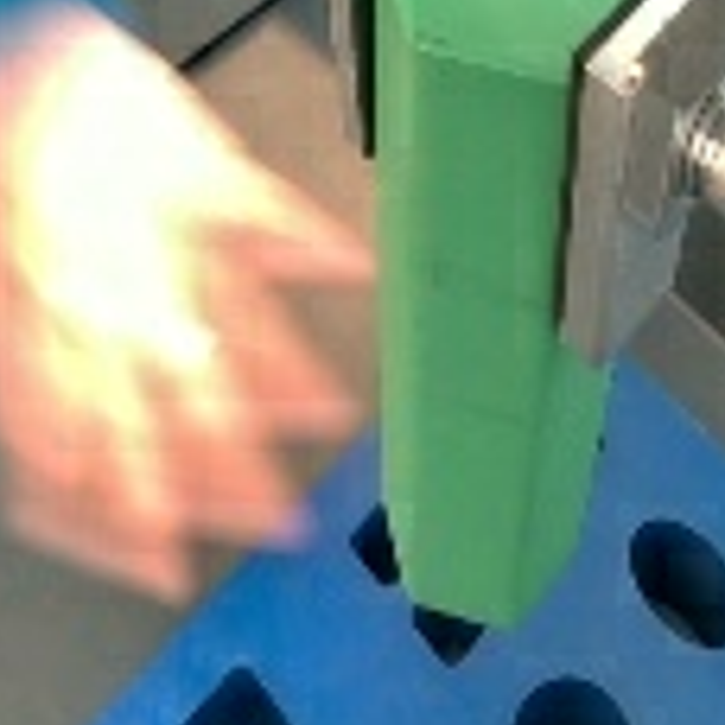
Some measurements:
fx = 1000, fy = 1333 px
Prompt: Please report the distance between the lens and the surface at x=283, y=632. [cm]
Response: about 35.3 cm

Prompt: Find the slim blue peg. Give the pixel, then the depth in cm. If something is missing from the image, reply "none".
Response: none

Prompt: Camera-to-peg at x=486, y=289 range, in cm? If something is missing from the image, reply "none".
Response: about 13.7 cm

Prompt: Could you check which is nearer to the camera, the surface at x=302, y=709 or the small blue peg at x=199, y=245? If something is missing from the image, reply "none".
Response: none

